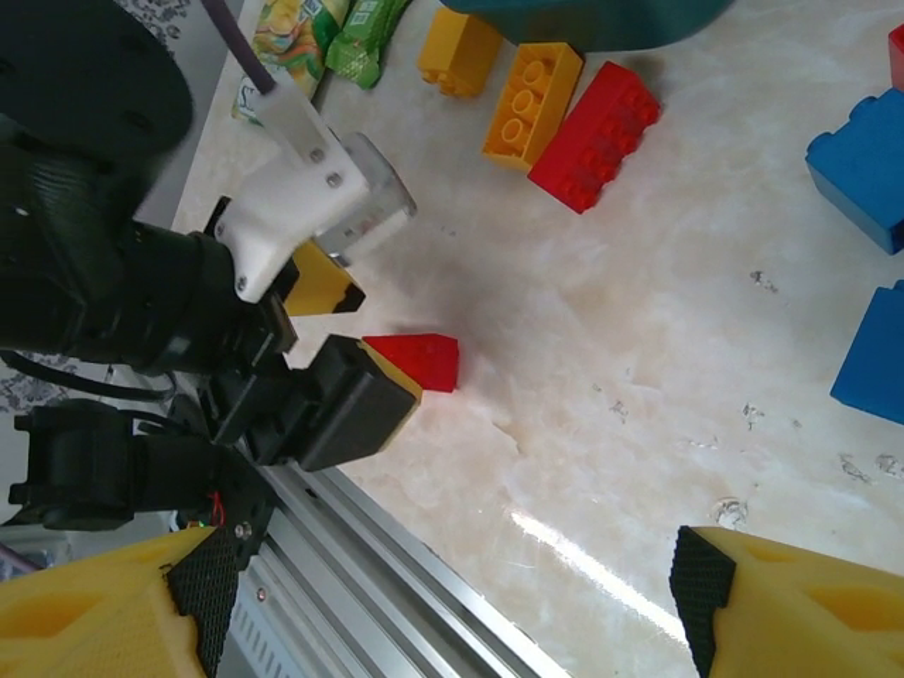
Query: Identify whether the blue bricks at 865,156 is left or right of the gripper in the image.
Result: Right, that's it.
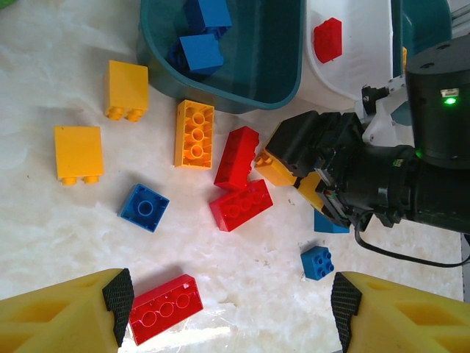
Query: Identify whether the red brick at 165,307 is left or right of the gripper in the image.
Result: Left, that's it.
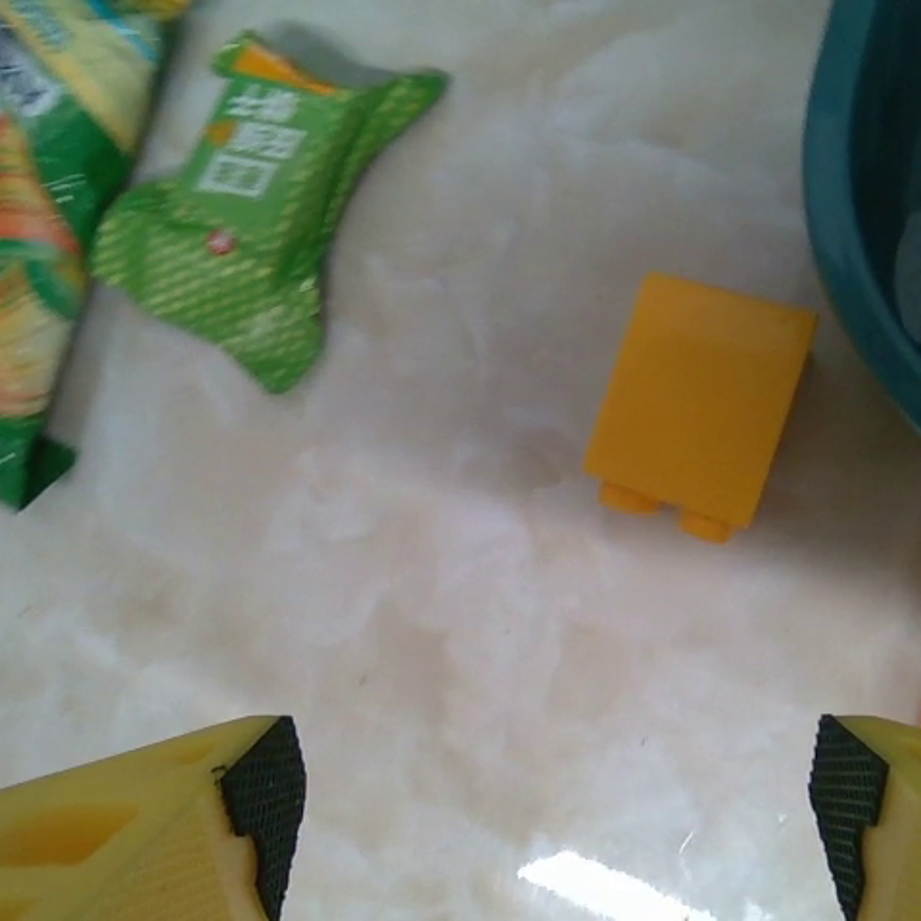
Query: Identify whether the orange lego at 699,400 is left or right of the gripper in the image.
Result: Right, that's it.
